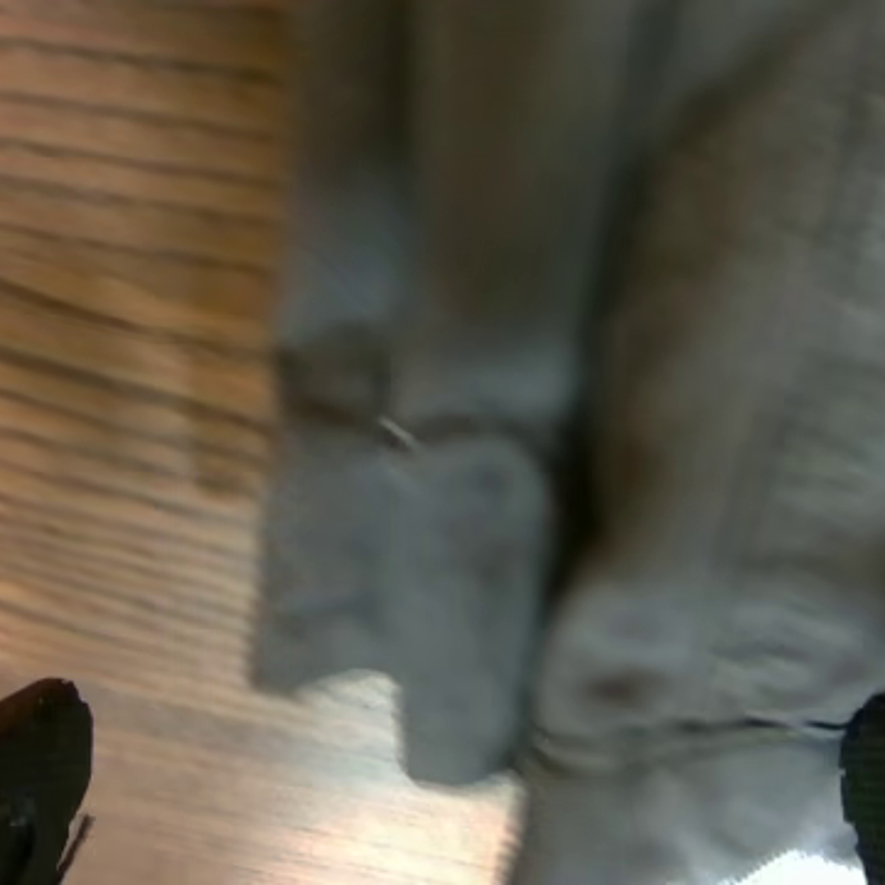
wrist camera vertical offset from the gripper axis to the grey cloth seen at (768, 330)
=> 0.041 m up.
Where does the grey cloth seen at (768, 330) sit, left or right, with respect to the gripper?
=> Right.
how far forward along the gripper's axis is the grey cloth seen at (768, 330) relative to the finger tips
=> ~0.027 m.
